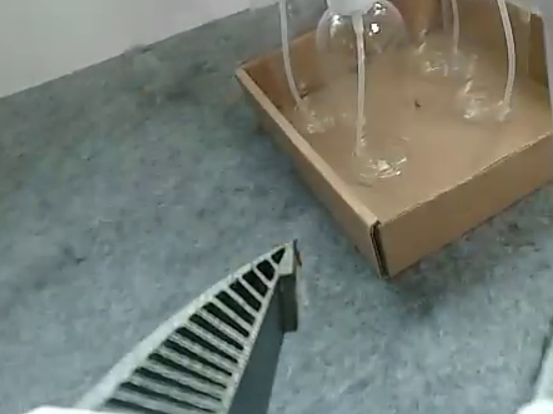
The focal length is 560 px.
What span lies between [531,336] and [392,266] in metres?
0.06

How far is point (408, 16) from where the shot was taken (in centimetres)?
35.5

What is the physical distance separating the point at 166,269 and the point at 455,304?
14.5cm

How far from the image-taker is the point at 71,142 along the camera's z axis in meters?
0.39

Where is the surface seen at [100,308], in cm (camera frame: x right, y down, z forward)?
(-8.8, 5.1, 29.3)

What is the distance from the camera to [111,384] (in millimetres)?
92

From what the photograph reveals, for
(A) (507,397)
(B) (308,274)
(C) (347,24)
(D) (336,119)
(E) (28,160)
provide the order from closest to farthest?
(A) (507,397) < (C) (347,24) < (B) (308,274) < (D) (336,119) < (E) (28,160)

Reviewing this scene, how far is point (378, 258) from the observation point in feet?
0.80

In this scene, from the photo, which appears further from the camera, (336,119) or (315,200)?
(336,119)

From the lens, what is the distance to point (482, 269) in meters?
0.25

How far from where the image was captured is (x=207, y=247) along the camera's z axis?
0.984ft

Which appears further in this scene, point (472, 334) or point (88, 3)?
point (88, 3)

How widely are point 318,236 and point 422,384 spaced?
0.09m

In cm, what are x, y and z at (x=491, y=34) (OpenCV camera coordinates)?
(12.9, -10.4, 32.8)

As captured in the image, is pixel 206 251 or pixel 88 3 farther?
pixel 88 3

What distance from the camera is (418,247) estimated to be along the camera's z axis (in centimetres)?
24.8

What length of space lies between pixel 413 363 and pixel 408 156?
0.385 ft

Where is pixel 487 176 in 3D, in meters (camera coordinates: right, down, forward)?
(0.090, -0.013, 0.235)

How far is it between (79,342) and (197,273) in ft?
0.21

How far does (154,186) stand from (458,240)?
0.18 metres

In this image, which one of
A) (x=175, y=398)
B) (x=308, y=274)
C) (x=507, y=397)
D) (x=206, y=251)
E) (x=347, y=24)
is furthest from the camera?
(x=206, y=251)

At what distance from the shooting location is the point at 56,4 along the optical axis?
16.66 inches

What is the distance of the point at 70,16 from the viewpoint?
0.43 meters
